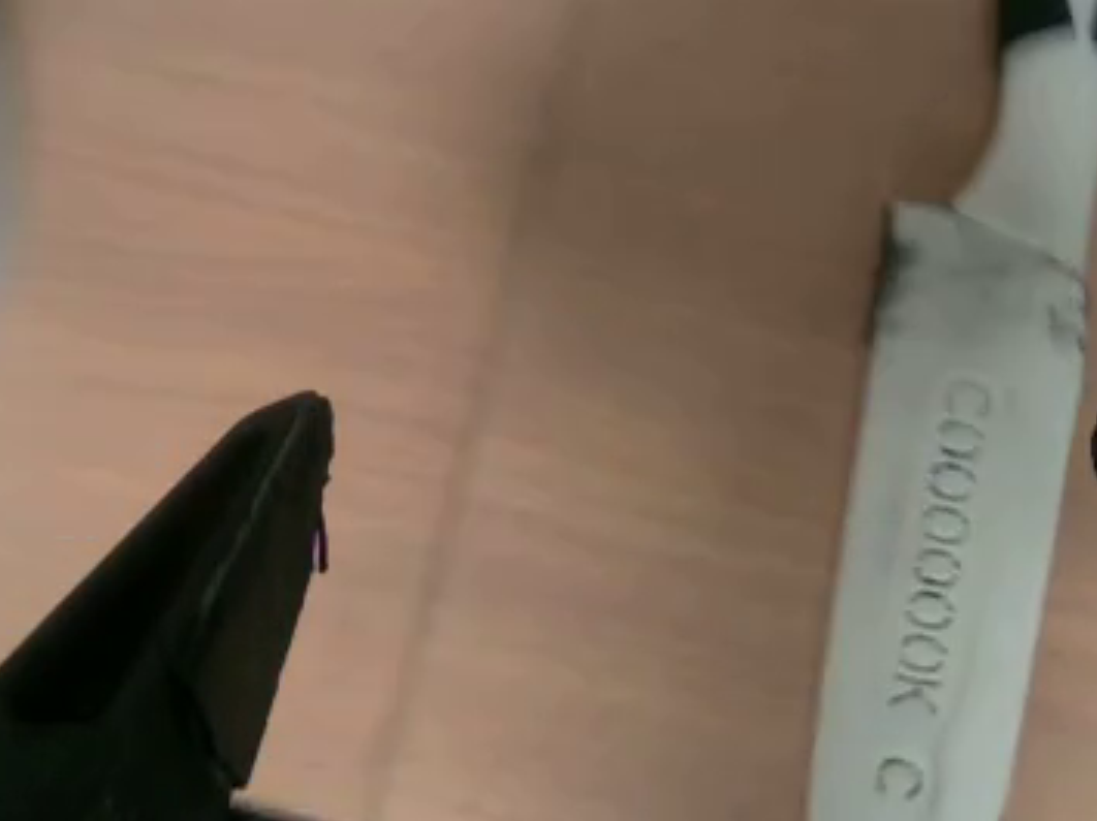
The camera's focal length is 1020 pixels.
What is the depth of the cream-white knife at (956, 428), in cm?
22.7
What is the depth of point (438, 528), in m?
0.244
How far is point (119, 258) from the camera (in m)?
0.255
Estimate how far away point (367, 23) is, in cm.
25.7
